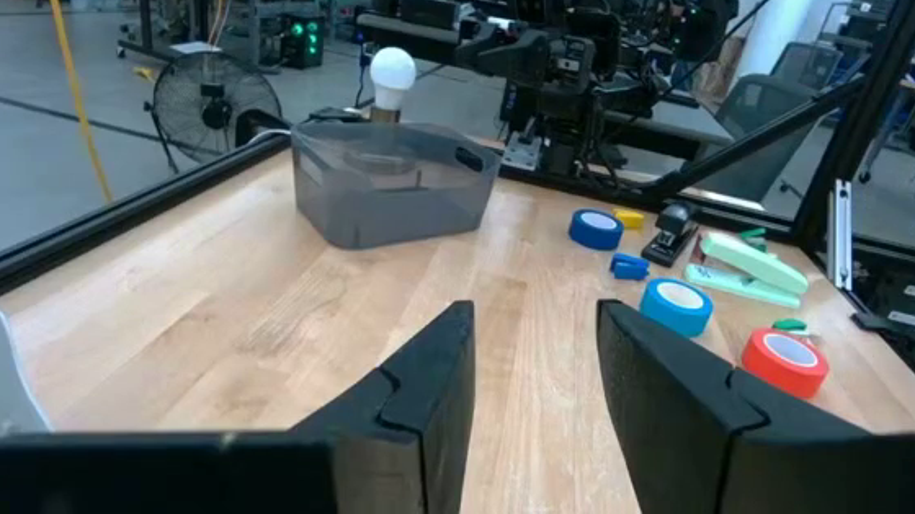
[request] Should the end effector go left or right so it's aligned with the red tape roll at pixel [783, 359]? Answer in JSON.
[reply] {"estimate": "right"}
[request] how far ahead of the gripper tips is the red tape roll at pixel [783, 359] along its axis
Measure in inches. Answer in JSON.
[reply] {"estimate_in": 10.5}
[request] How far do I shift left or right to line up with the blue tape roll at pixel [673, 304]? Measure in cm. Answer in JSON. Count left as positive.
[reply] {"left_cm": -15.8}
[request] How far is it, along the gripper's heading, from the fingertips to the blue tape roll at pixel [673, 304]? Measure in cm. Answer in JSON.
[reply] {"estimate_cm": 32.4}
